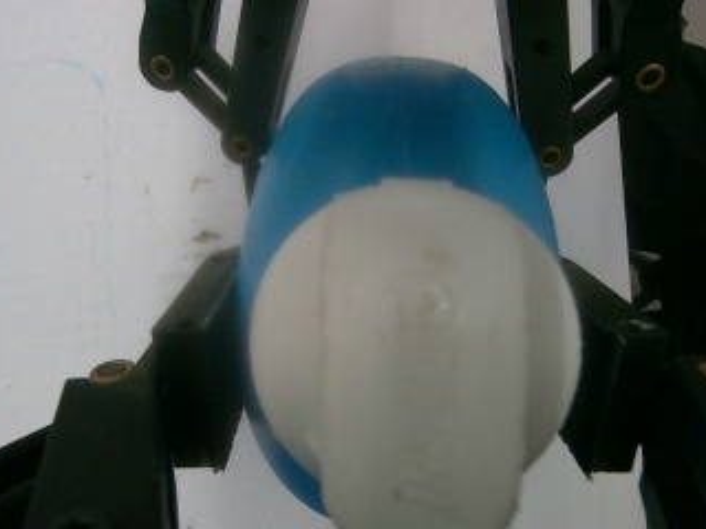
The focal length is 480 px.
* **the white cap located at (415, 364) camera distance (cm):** 5.4
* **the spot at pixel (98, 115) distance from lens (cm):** 29.0
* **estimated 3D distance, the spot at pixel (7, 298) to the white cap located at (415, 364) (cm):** 32.2
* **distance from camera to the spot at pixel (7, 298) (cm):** 28.8
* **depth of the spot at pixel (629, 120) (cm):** 37.8
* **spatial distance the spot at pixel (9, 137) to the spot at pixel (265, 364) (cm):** 32.1
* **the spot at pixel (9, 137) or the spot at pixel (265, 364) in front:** spot at pixel (265, 364)
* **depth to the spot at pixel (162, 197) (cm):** 28.5
